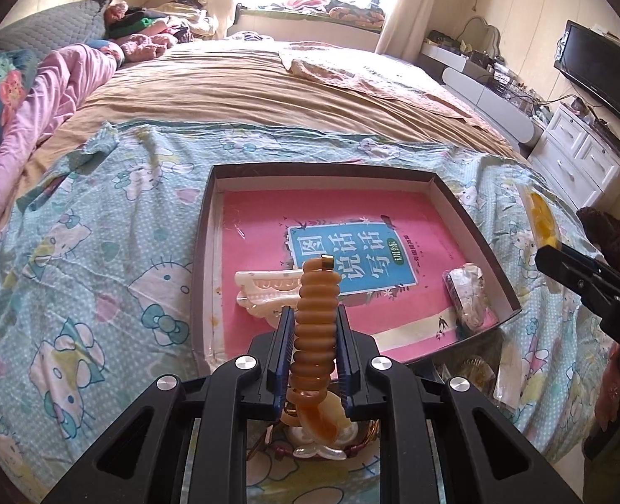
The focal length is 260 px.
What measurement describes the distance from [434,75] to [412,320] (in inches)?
104.08

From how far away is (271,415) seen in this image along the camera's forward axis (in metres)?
0.07

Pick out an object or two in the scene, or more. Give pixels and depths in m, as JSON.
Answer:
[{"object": "tray", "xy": [431, 241], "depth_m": 0.290}, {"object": "amber ridged hair clip", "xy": [315, 317], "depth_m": 0.100}]

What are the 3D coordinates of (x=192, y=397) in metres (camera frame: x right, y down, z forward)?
(-0.036, 0.044, 0.064)

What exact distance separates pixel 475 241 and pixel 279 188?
0.825 feet

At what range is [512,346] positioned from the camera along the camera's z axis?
0.20 metres

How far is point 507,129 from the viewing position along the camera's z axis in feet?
3.89

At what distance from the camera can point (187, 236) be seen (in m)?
0.24

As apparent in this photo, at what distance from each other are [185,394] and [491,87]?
2498 mm

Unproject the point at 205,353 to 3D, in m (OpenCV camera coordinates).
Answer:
(-0.073, 0.070, 0.158)

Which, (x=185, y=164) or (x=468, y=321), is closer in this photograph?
(x=468, y=321)

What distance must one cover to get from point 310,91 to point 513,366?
2.229 feet

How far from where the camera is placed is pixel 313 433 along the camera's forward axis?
0.293ft

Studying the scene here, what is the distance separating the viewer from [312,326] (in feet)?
0.33

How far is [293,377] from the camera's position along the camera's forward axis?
97mm

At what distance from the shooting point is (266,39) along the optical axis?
1.72 meters

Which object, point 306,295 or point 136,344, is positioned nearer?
point 306,295

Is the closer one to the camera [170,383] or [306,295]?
[170,383]
